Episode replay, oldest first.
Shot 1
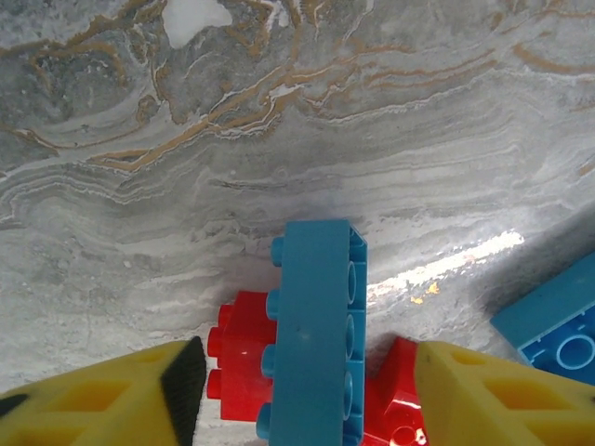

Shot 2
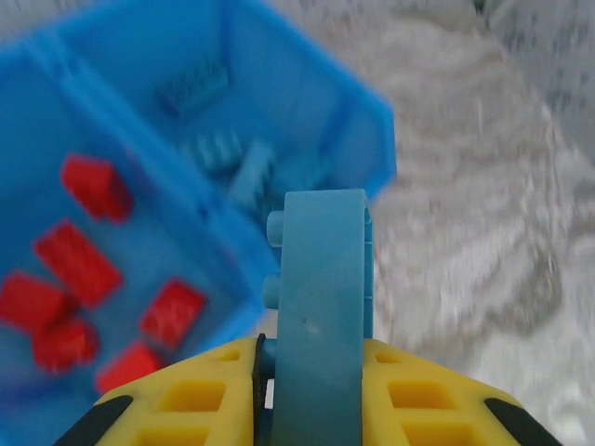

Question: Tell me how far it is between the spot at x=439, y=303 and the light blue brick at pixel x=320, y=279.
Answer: 11.7 inches

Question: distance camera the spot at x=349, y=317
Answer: 3.1 inches

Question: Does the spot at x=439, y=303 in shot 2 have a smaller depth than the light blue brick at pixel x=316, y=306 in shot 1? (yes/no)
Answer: No

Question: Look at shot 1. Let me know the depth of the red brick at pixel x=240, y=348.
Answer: 4.3 inches

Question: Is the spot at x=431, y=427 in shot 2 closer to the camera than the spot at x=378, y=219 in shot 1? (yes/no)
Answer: Yes

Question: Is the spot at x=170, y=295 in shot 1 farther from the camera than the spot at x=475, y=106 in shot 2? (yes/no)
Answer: No

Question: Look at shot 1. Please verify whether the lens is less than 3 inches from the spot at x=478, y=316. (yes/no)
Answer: No

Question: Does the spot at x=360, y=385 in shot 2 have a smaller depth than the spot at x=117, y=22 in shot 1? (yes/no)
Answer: Yes

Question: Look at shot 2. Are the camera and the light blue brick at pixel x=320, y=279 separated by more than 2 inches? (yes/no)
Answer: Yes

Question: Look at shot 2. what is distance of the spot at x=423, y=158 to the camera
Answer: 15.9 inches

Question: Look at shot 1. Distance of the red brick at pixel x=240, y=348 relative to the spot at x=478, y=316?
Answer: 3.7 inches

